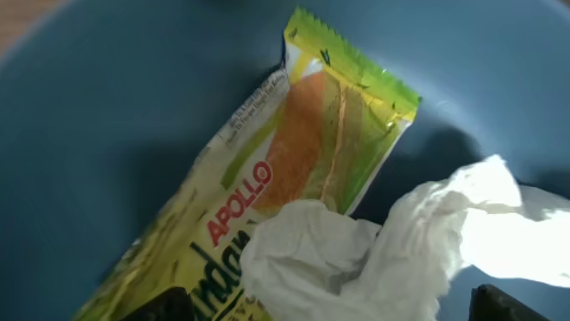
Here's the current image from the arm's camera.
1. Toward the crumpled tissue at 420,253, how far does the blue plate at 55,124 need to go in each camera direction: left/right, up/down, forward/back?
right by 10.1 cm / down by 3.8 cm / forward by 1.5 cm
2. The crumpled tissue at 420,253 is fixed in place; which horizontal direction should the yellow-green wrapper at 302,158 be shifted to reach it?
right
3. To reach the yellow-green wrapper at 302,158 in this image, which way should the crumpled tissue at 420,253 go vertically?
up
